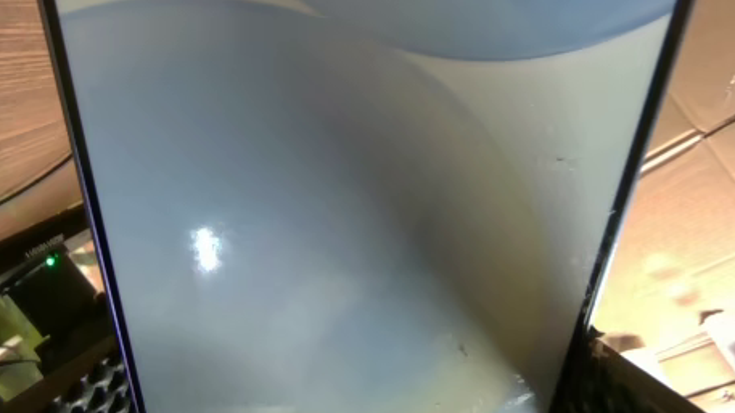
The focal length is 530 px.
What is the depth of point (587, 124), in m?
0.066
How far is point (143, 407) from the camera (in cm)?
8.9
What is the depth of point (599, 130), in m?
0.066
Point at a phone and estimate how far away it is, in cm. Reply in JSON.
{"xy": [362, 61], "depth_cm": 6.4}
